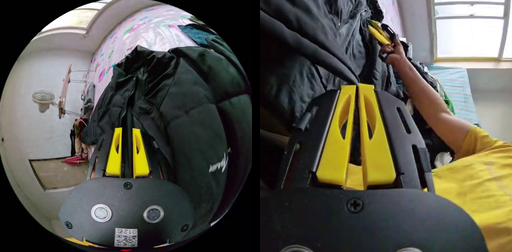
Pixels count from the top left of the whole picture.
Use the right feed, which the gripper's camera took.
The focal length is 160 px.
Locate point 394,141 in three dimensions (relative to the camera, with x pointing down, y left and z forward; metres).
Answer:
(0.008, -0.004, 0.084)

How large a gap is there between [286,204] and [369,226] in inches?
1.21

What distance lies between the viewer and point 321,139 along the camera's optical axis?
76 millimetres

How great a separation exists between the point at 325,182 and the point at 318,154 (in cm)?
1.4

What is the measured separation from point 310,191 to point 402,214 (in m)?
0.035

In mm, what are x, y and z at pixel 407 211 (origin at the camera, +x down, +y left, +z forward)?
(32, -9, 56)

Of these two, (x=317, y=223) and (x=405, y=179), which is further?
(x=405, y=179)

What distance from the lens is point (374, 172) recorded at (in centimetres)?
7.2

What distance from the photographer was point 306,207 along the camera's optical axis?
0.160 ft

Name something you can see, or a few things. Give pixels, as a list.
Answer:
- black padded jacket (276, 1)
- yellow shirt (507, 200)

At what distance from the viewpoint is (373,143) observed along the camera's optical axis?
0.082 meters

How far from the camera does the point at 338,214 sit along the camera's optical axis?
0.050 meters

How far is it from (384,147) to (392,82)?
72.3 centimetres

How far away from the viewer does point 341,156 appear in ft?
0.242

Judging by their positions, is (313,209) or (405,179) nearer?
(313,209)

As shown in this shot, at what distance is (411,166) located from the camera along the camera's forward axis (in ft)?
0.249

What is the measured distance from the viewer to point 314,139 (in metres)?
0.075
